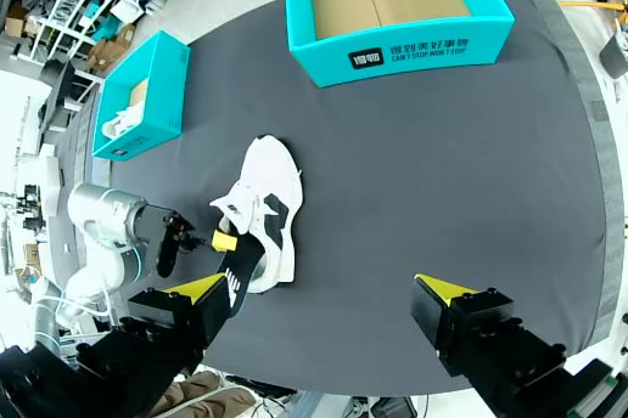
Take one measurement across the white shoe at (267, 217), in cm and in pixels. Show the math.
True size ≈ 24.1 cm
Edge pixels: (243, 161), (293, 279)
Apparent size = √((293 - 243)² + (279 - 161)²) = 128 px
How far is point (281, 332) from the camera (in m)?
0.476
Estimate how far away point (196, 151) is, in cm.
58.3
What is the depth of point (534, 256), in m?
0.334
